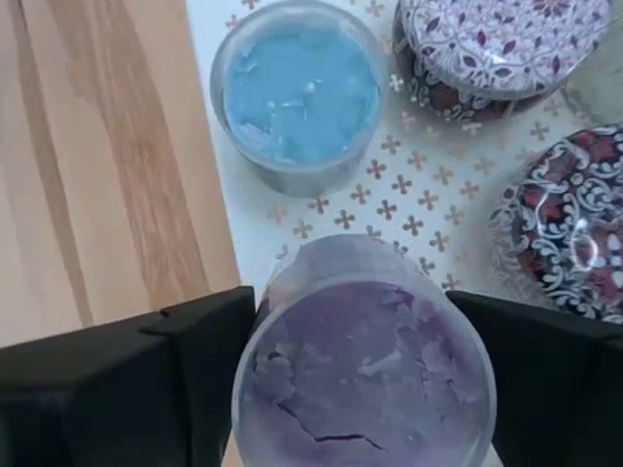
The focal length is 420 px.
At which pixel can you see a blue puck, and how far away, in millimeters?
(299, 90), 125 millimeters

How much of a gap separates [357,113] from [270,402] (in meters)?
0.083

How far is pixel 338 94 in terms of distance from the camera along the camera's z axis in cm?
12.4

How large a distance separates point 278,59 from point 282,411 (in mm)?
97

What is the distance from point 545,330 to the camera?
7.3cm

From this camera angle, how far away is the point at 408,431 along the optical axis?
80 millimetres

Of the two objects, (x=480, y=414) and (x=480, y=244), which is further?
(x=480, y=244)

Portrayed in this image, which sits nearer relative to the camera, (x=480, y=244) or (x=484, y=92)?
(x=484, y=92)

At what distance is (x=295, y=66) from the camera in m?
0.125

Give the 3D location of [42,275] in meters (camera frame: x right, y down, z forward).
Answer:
(-0.207, 0.032, 0.322)

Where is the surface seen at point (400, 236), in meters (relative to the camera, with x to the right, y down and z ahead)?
(0.033, 0.001, 0.155)

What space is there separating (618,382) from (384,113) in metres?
0.124

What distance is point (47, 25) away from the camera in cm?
34.9

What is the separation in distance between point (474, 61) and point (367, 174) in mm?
53

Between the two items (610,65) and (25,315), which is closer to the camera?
(610,65)

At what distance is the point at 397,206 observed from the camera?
157 millimetres

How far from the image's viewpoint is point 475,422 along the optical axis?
0.080m

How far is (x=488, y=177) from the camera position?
15.7 centimetres
